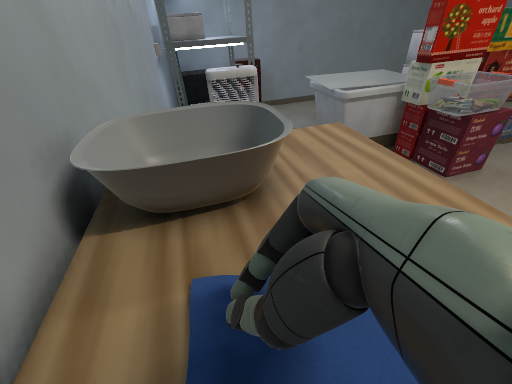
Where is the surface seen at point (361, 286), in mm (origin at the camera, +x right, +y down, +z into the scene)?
(35, 32, 80)

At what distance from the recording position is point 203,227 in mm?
321

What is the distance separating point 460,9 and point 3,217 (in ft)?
7.104

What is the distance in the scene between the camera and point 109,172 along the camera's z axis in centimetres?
26.5

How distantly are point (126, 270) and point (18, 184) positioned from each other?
0.143 metres

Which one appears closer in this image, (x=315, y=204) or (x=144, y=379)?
(x=315, y=204)

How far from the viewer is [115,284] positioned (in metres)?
0.255

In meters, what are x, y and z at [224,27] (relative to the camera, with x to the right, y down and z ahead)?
(-0.383, -2.001, 2.911)

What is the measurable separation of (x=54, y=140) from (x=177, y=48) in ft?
5.861

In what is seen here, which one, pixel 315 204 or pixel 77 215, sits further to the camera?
pixel 77 215

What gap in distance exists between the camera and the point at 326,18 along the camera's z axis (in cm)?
314.5

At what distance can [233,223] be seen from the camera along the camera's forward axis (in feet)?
1.061

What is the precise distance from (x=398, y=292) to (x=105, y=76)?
2.380 feet

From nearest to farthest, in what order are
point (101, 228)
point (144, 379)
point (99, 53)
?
point (144, 379)
point (101, 228)
point (99, 53)

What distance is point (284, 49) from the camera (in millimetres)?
3213

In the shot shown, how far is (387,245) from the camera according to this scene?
7.3 cm

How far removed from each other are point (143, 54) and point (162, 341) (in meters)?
1.371

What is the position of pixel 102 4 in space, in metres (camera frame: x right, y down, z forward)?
(-0.433, -0.529, 0.676)

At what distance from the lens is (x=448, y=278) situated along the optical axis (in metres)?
0.057

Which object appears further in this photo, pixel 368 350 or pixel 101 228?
pixel 101 228

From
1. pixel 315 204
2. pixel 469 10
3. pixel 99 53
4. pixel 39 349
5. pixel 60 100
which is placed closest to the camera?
pixel 315 204

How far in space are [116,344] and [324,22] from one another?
12.888 feet

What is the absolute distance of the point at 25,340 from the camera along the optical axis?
0.731ft
